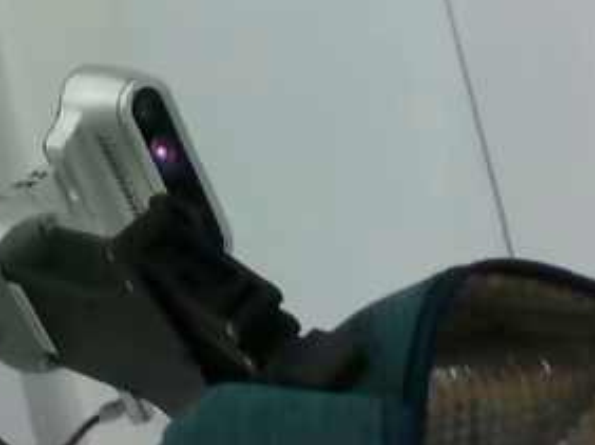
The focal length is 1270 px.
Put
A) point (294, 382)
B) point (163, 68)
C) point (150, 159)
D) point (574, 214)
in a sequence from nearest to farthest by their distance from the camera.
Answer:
1. point (294, 382)
2. point (150, 159)
3. point (574, 214)
4. point (163, 68)

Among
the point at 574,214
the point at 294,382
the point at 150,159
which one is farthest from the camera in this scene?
the point at 574,214

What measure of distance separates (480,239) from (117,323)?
1.393 feet

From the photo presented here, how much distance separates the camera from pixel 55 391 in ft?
4.658

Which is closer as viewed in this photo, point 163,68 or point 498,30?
point 498,30

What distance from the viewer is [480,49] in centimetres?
74.6

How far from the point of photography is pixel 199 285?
0.367 metres

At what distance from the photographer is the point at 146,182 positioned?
479 mm

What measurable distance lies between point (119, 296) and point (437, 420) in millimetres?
101

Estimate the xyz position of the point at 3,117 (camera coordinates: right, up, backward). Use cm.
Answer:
(-31.0, 11.2, -132.5)

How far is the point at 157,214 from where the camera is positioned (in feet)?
1.235

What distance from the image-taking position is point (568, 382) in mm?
354

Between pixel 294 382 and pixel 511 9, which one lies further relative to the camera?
pixel 511 9

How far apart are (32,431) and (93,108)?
997mm

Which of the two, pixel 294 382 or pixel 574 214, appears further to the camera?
pixel 574 214

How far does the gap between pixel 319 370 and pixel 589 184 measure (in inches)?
15.83

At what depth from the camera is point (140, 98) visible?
486 mm

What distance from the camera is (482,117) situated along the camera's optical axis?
29.77 inches

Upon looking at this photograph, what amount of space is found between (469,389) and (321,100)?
541mm

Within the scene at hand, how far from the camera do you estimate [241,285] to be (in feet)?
1.192

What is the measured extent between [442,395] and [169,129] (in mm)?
186

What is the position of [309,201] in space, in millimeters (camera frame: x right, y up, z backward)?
(8, 15, -908)

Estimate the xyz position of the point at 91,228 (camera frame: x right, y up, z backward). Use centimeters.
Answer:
(-7.8, -0.2, -47.8)
